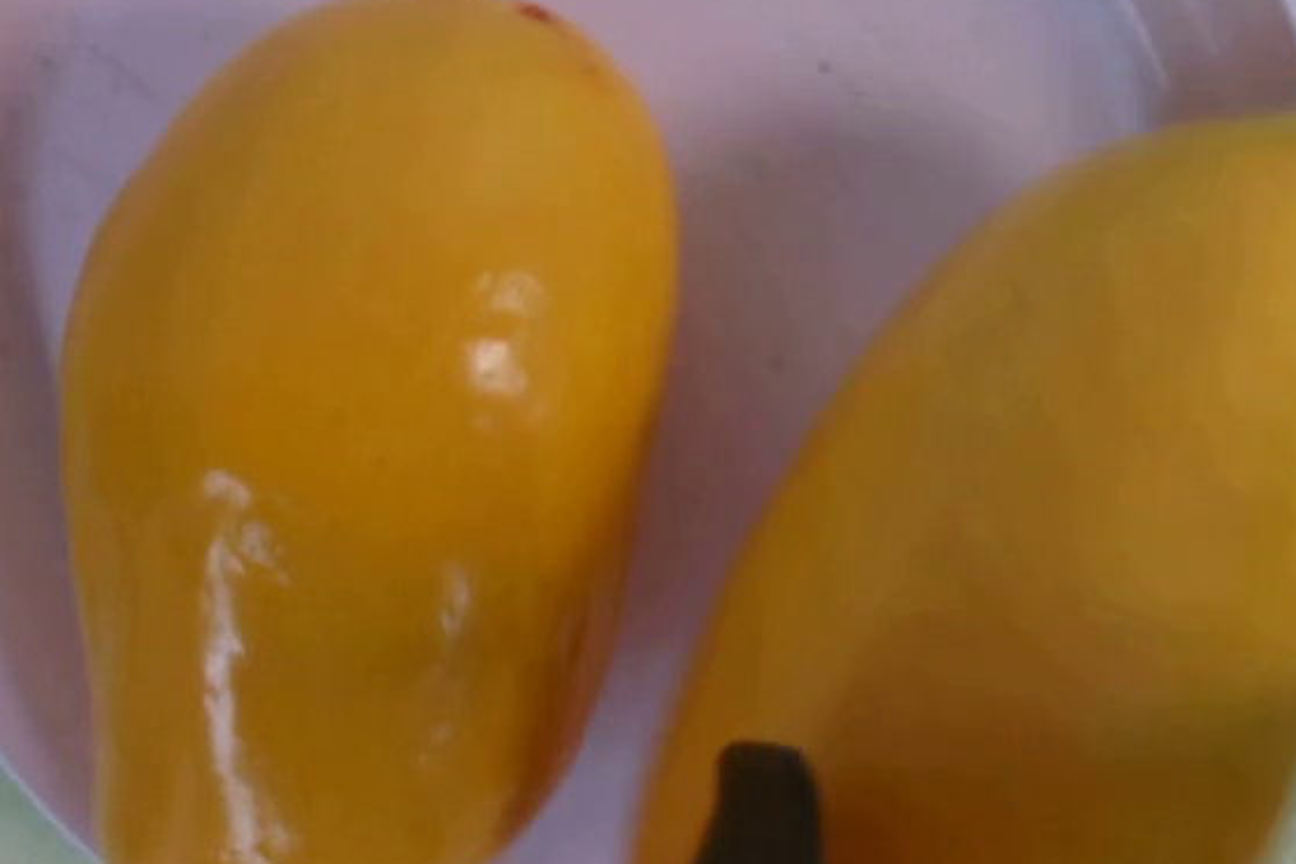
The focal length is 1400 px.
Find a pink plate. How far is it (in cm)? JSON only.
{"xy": [848, 121], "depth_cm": 17.9}
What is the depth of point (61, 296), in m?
0.197
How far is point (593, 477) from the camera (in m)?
0.156
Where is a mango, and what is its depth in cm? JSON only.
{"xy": [368, 337], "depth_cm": 14.2}
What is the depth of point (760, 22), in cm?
17.7
